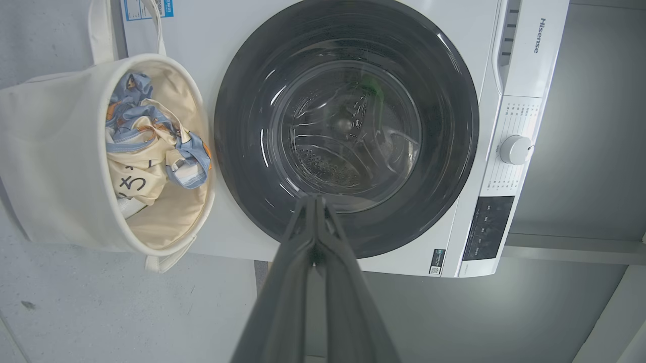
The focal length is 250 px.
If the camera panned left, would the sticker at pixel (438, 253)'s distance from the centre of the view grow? Yes.
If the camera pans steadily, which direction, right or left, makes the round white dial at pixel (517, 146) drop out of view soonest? Left.
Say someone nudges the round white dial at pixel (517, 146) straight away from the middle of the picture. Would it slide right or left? Right.
